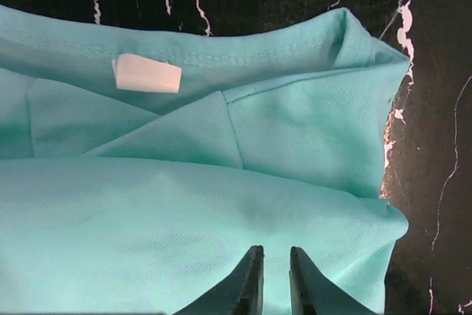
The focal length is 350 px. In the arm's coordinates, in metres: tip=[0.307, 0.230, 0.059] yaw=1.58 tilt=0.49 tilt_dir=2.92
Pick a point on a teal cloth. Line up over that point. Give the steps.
Teal cloth: pixel (130, 197)
Going straight down, the gripper lands at: (271, 236)
Error right in the picture ≈ -0.060 m
Error up in the picture ≈ 0.023 m
Picture right, in the arm's axes = (cos(yaw), sin(yaw)) = (cos(1.58), sin(1.58)) = (-0.009, 1.000)
Picture up, in the arm's axes = (-sin(yaw), cos(yaw)) = (-1.000, -0.009)
Move = error right × picture right + error up × picture up = -0.060 × (-0.009, 1.000) + 0.023 × (-1.000, -0.009) = (-0.022, -0.060) m
Target = tip + move = (0.307, 0.230) + (-0.022, -0.060) = (0.285, 0.170) m
Length of the move = √((-0.022)² + (-0.060)²) = 0.064 m
Lined up to begin with (within 0.02 m)? 0.064 ≥ 0.02, so no
